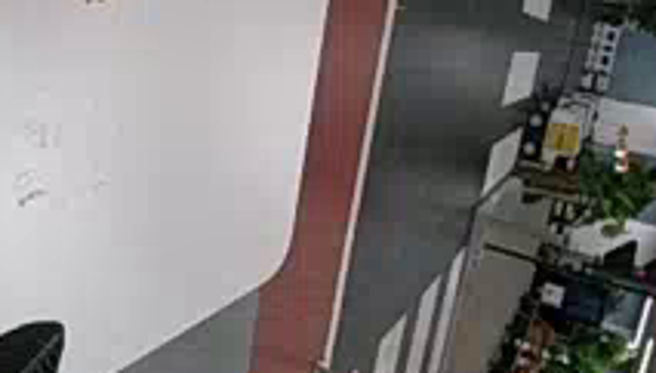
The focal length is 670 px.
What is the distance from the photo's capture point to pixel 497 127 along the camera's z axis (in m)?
6.73

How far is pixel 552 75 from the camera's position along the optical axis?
976.7 centimetres

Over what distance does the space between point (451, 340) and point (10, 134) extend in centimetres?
685.1

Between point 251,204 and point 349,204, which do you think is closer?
point 251,204

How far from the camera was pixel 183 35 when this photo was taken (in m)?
0.42

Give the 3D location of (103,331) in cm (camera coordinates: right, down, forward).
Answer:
(-14.1, 9.0, 42.6)

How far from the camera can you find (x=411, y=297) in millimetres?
5010

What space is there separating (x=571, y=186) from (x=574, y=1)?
3.18 metres

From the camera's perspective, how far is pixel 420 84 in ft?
12.57

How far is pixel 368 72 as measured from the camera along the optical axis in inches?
118.50

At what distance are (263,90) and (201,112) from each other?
80 mm

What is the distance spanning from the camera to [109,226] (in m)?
0.40

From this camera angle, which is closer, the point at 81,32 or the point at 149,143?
the point at 81,32

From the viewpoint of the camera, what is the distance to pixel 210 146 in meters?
0.48

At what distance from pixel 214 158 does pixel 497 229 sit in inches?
282.98

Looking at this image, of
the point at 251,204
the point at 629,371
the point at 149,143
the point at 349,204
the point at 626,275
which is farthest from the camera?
the point at 629,371

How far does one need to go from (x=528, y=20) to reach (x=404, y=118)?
3.71 meters

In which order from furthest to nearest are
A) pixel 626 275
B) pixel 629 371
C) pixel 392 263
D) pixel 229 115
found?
pixel 629 371
pixel 626 275
pixel 392 263
pixel 229 115

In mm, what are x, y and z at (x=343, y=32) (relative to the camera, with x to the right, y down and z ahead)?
(62, -619, 2648)

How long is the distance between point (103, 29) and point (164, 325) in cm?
22.7

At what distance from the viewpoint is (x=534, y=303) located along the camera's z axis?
521.70 inches

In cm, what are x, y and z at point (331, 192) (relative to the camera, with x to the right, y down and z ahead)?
(1.4, 2.3, 298.7)

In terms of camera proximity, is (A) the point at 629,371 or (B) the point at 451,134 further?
(A) the point at 629,371
